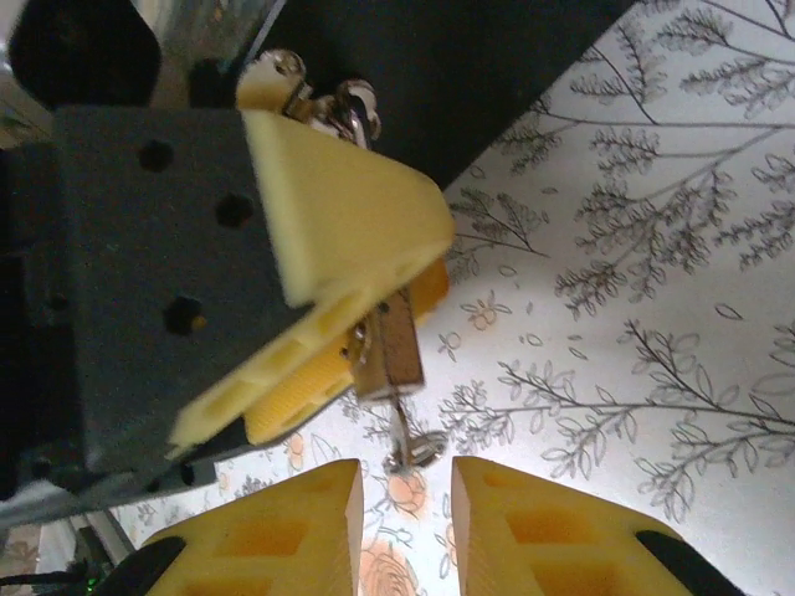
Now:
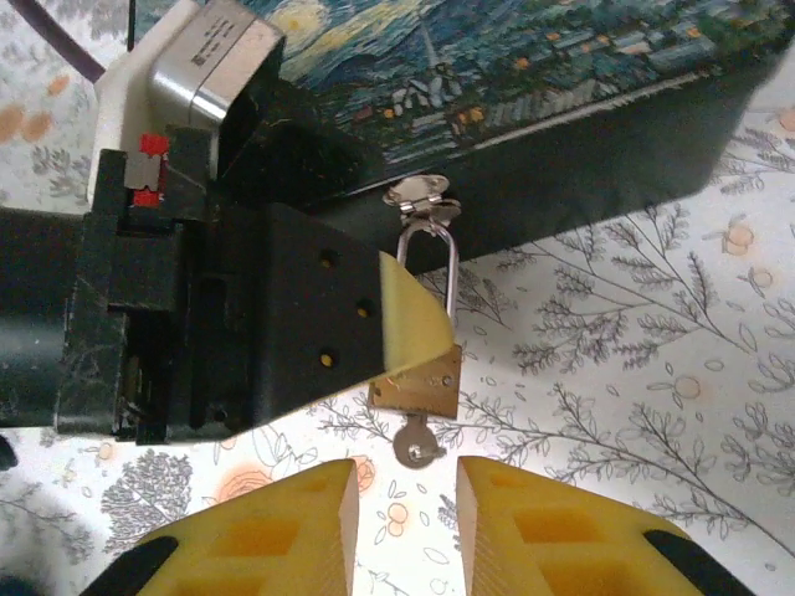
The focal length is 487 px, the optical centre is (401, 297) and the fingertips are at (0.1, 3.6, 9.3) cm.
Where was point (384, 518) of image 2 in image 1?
[444, 544]
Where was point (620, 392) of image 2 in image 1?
[743, 312]
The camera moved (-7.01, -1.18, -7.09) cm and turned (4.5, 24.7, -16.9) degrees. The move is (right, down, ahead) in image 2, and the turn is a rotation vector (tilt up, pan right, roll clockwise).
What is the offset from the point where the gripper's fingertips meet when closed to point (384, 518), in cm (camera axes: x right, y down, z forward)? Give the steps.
In image 1: (444, 544)
Lens distortion: small
Without the rotation = (444, 544) rotated by (-4.5, -24.7, 16.9) degrees = (133, 589)
Parallax in x = 133 − 384 = -251 px
Pixels from centre = 133 − 401 = -268 px
Depth = (focal length × move right − pixels from centre × move ahead) ÷ parallax = (487 × (-7.01) − (-268) × (-7.09)) ÷ (-251) = (-3413.87 − 1900.12) ÷ (-251) = -5313.99 ÷ (-251) = 21.2 cm
Right of the camera = (x − centre x) × depth ÷ focal length = (384 − 401) × 21.2 ÷ 487 = -0.7 cm
Down from the camera = (y − centre y) × depth ÷ focal length = (518 − 297) × 21.2 ÷ 487 = 9.6 cm
From the fingertips = (right, down, depth) − fingertips = (-0.7, 9.6, 21.2) − (0.1, 3.6, 9.3) = (-0.8, 6.0, 11.9) cm
Would closing now pinch that exact spot? no
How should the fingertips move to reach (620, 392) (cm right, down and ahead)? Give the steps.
In image 1: (743, 312)
Lens distortion: small
Without the rotation = (743, 312) rotated by (-4.5, -24.7, 16.9) degrees = (474, 401)
Parallax in x = 474 − 620 = -146 px
Pixels from centre = 474 − 401 = 73 px
Depth = (focal length × move right − pixels from centre × move ahead) ÷ parallax = (487 × (-7.01) − 73 × (-7.09)) ÷ (-146) = (-3413.87 − (-517.57)) ÷ (-146) = -2896.3 ÷ (-146) = 19.8 cm
Right of the camera = (x − centre x) × depth ÷ focal length = (620 − 401) × 19.8 ÷ 487 = 8.9 cm
Down from the camera = (y − centre y) × depth ÷ focal length = (392 − 297) × 19.8 ÷ 487 = 3.9 cm
From the fingertips = (right, down, depth) − fingertips = (8.9, 3.9, 19.8) − (0.1, 3.6, 9.3) = (8.8, 0.3, 10.5) cm
Would closing now pinch that exact spot? no
